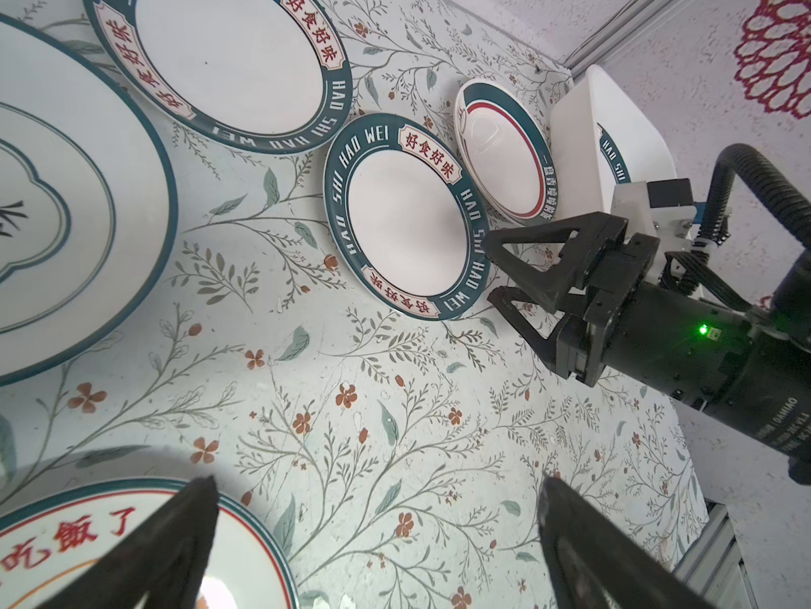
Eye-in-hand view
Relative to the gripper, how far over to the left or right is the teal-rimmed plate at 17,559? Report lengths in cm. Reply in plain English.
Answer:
Probably 15.2 cm left.
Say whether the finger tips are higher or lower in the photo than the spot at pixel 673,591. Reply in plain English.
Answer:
In the photo, the finger tips appear higher than the spot at pixel 673,591.
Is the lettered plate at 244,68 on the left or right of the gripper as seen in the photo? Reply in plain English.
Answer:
Left, that's it.
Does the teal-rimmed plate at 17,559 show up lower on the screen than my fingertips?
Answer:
Yes.
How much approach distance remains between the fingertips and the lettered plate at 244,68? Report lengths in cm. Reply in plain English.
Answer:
Approx. 23.9 cm.
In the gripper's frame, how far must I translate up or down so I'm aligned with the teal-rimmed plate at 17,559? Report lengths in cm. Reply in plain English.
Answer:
The gripper should go 6.7 cm down.
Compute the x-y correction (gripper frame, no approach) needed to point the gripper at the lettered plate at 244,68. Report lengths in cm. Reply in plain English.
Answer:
The gripper should go 10.2 cm left and 11.9 cm up.
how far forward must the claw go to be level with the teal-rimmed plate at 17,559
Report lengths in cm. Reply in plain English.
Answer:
1.9 cm in the pointing direction.
